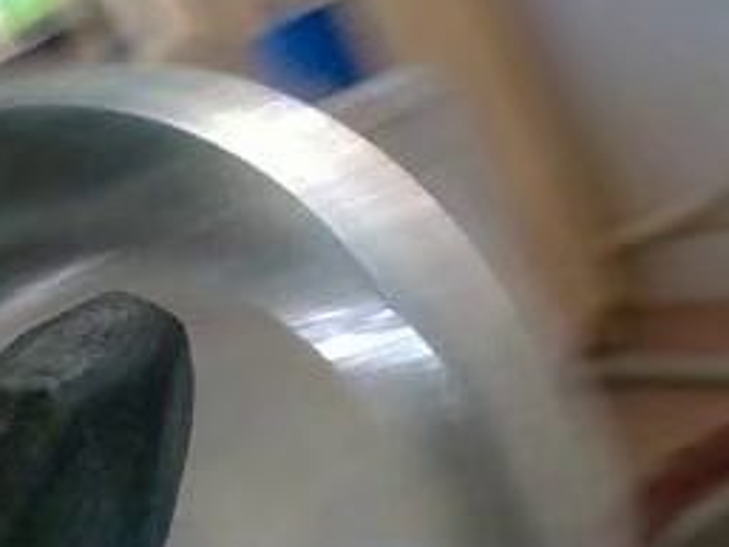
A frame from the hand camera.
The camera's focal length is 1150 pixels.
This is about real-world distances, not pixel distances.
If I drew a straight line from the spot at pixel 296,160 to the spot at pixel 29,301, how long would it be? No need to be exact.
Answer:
Approx. 7 centimeters.
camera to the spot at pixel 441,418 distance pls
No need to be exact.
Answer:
Approx. 14 centimeters.
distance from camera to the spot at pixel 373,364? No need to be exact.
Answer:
Approx. 15 centimeters.
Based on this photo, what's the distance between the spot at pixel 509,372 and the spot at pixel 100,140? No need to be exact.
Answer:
Approx. 8 centimeters.
